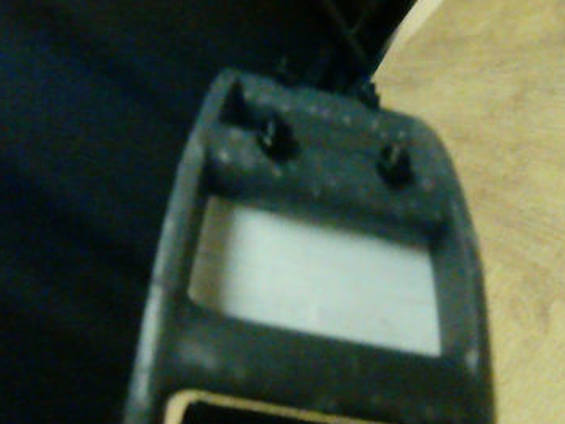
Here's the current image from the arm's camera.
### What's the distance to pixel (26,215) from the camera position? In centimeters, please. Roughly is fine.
47

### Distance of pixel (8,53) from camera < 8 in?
no

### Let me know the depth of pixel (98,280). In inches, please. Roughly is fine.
20

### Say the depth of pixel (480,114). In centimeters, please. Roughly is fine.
35

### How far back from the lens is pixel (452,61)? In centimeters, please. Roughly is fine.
43

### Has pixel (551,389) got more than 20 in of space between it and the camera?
no

